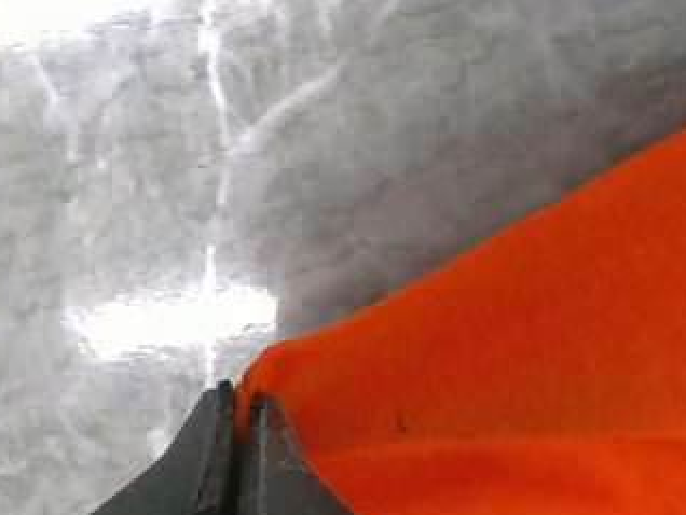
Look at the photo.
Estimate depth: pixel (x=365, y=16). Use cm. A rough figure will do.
17 cm

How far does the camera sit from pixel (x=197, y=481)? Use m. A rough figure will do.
0.10 m

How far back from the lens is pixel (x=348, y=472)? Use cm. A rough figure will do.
18 cm

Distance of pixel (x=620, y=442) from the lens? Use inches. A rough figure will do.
7 in

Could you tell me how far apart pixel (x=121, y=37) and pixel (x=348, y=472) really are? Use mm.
102 mm

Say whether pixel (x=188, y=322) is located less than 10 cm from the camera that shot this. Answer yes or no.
No

